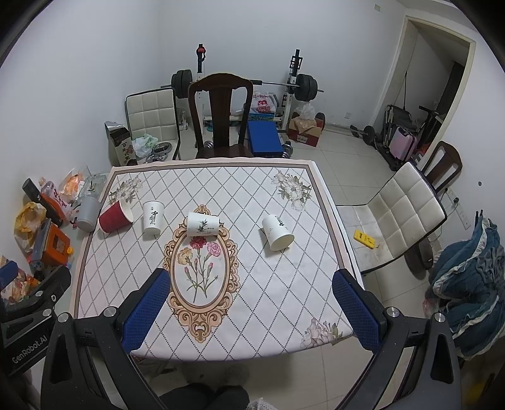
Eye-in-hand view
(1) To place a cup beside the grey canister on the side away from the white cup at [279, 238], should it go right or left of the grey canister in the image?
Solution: Left
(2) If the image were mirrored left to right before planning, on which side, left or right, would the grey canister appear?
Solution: Right
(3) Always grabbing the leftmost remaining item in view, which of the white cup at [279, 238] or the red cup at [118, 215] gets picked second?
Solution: The white cup
